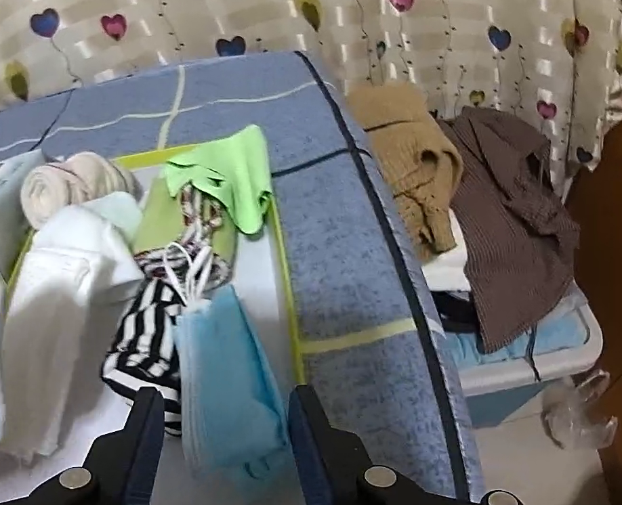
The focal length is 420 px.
- What's the distance between the surface at column 488, row 93 and the surface at column 503, row 233?
Options: 13 inches | 26 inches
- 13 inches
- What's the distance between the surface at column 524, row 478 and the surface at column 549, row 92?
Options: 17 inches | 56 inches | 31 inches | 101 inches
- 31 inches
- What's the distance between the surface at column 471, row 336 and the surface at column 387, row 387?
Options: 39 inches | 26 inches | 18 inches | 58 inches
- 18 inches
- What depth would a depth sensor at the camera report for the surface at column 471, row 336?
Options: 36 inches | 23 inches | 57 inches
- 23 inches
- Which of the two, the surface at column 387, row 387 or the surface at column 488, row 93, is further from the camera?
Options: the surface at column 387, row 387 | the surface at column 488, row 93
- the surface at column 488, row 93
- Under 20 inches from the camera, the surface at column 524, row 478?
Options: No | Yes
- No
- Camera distance of the surface at column 503, row 233?
Options: 41 inches | 8 inches | 23 inches | 13 inches
- 23 inches
- Estimate the distance between the camera and the surface at column 549, row 92.
Options: 14 inches | 26 inches
- 26 inches
